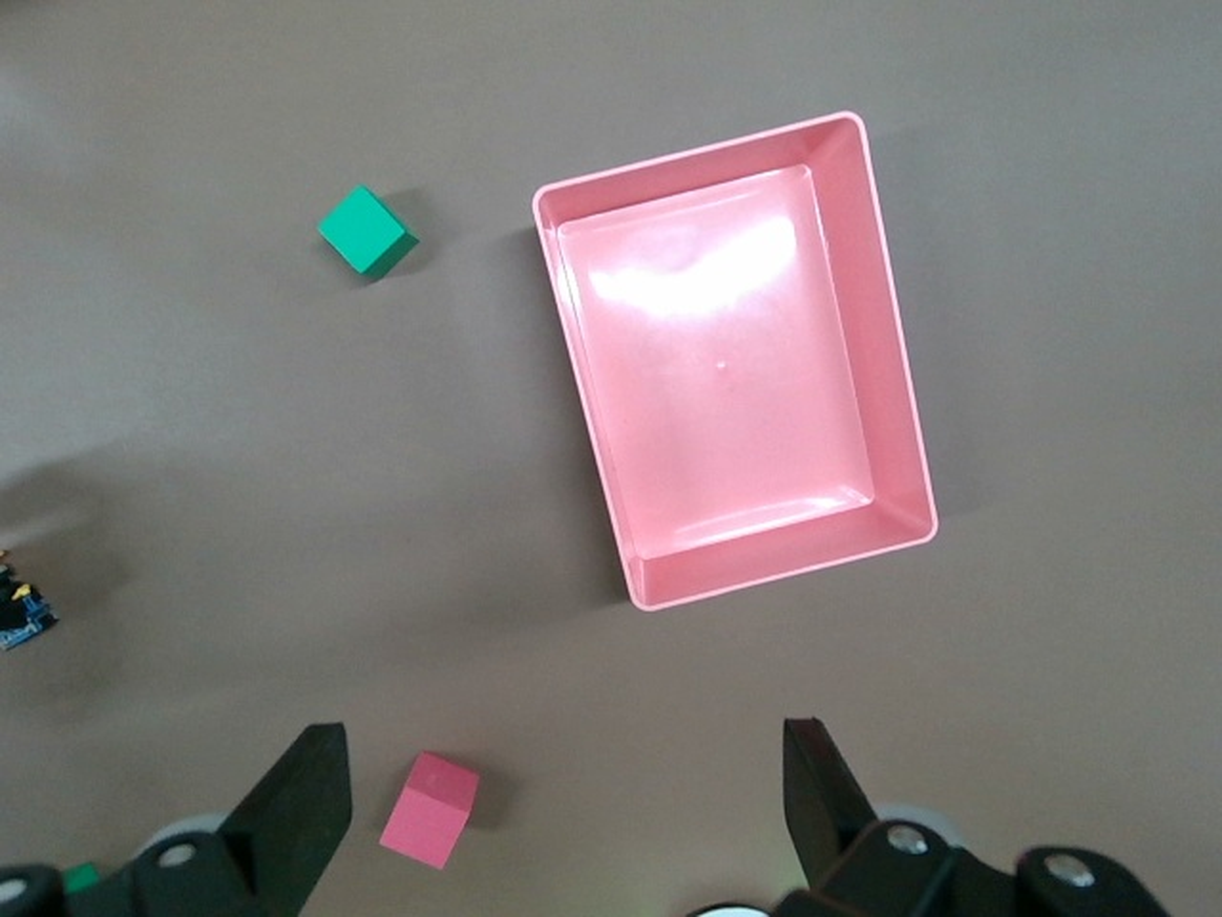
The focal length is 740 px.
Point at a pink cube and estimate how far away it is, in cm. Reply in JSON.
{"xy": [430, 809], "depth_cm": 63.1}
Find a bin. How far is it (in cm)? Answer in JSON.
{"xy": [695, 161], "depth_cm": 53.5}
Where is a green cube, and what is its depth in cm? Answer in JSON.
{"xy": [361, 232], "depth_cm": 56.8}
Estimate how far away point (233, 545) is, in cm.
64.8
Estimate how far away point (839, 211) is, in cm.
57.8
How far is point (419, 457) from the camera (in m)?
0.641
